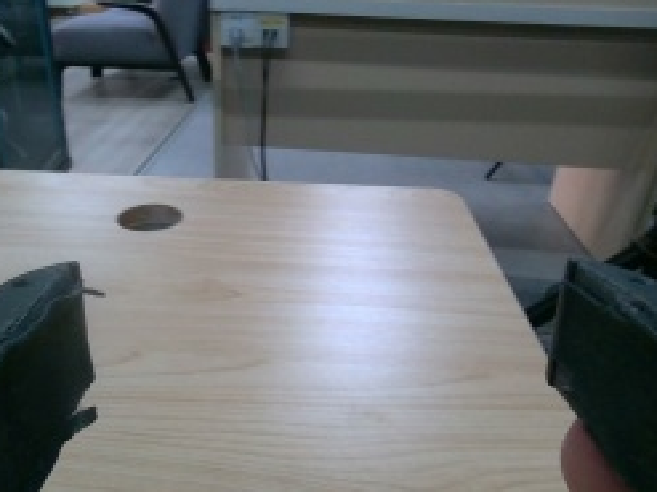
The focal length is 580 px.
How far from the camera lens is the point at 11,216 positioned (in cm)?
41.9

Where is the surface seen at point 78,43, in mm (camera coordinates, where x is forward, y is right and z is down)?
(3126, -1398, -1130)

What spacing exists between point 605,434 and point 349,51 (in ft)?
4.919

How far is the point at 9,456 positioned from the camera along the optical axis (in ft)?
0.222

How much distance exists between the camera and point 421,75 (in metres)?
1.521

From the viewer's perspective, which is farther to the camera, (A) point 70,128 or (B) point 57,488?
(A) point 70,128

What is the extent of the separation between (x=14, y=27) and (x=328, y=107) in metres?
1.024

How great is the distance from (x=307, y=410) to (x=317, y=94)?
1358 millimetres

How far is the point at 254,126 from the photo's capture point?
1.562 metres

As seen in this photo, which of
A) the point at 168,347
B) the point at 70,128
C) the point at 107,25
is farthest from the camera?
the point at 107,25

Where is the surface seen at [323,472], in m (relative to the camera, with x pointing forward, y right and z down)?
(0.234, -0.003, 0.092)

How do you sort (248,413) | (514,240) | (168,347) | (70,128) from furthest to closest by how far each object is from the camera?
(70,128) → (514,240) → (168,347) → (248,413)

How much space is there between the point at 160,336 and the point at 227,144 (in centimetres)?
134.4

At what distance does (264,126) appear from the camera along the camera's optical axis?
156.0cm

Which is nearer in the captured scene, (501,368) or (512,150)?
(501,368)

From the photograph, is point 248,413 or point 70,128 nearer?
point 248,413

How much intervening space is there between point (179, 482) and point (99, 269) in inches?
7.18

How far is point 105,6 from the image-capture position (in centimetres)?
321.3

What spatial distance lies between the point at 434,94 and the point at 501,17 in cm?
23.3

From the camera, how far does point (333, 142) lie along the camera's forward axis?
5.243 feet

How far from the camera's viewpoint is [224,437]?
0.246 m

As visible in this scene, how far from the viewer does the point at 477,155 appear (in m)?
1.628

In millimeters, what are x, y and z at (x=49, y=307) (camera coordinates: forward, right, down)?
(79, -40, 9)
